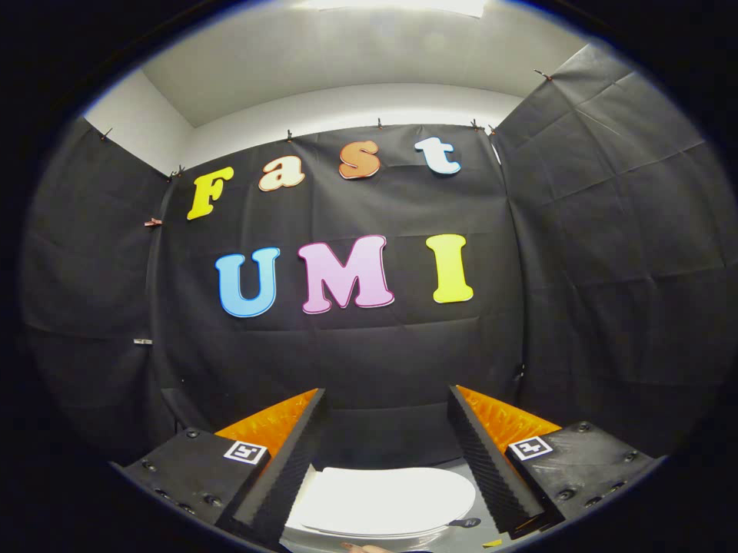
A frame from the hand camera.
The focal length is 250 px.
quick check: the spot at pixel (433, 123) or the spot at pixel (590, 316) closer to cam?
The spot at pixel (590, 316)
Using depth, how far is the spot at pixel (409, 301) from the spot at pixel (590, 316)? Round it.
66 cm
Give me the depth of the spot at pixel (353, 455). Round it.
75 cm
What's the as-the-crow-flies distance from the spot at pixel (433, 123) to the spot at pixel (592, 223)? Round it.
111 cm
